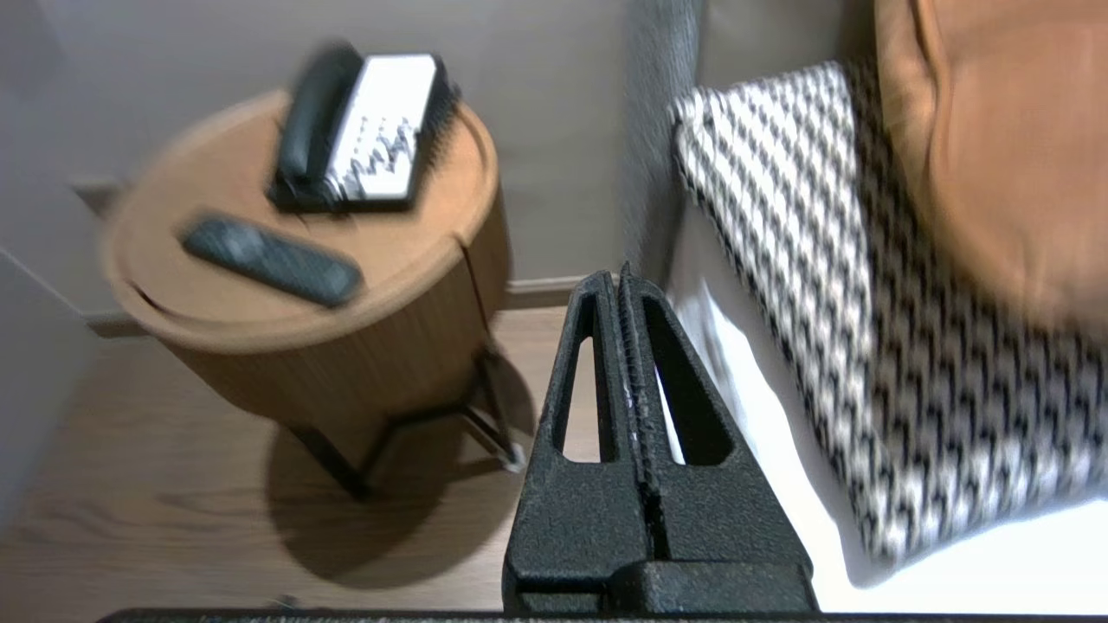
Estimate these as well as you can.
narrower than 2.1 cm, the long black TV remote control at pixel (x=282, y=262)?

No.

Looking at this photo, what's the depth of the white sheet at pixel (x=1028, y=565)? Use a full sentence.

The scene depth at the white sheet at pixel (x=1028, y=565) is 31.6 cm.

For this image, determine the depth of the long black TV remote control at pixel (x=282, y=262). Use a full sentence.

The long black TV remote control at pixel (x=282, y=262) lies at roughly 51.5 cm from the camera.

